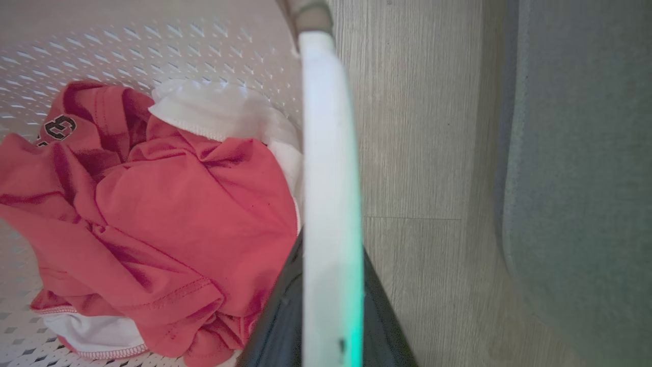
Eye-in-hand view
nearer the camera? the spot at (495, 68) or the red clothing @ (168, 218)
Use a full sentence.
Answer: Of the spot at (495, 68) and the red clothing @ (168, 218), the shallower in depth is the red clothing @ (168, 218).
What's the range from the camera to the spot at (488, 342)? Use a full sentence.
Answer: Measured from the camera, the spot at (488, 342) is 32.2 centimetres away.
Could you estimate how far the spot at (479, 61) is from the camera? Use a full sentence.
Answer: The range from the camera to the spot at (479, 61) is 31.1 centimetres.
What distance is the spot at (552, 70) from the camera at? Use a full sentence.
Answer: From where the picture was taken, the spot at (552, 70) is about 13.5 centimetres away.
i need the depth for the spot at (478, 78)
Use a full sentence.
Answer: From the viewpoint of this photo, the spot at (478, 78) is 31.2 centimetres away.
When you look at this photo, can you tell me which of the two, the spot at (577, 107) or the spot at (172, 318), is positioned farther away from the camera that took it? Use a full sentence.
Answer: From the camera's viewpoint, the farther of the spot at (577, 107) and the spot at (172, 318) is the spot at (172, 318).
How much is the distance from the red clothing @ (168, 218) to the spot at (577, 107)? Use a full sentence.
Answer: The red clothing @ (168, 218) and the spot at (577, 107) sit about 23.5 centimetres from each other.
